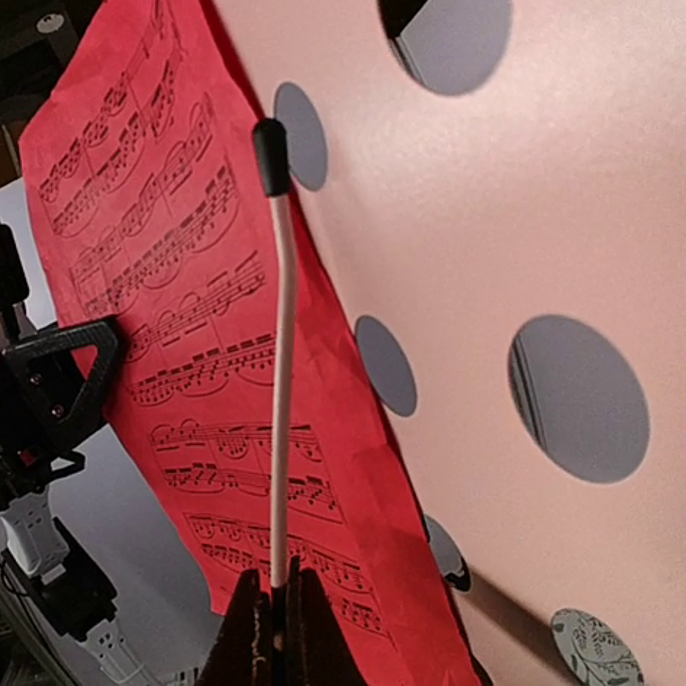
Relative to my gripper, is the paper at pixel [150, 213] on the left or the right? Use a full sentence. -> To reach the paper at pixel [150, 213], the hand has to go left.
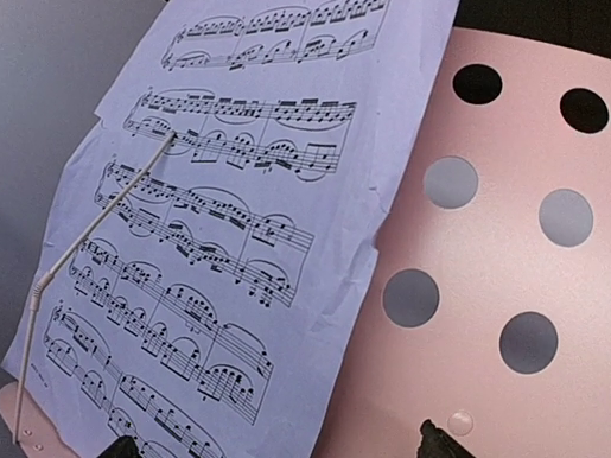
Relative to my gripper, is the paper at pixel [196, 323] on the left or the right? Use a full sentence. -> To reach the paper at pixel [196, 323], the hand has to go left.
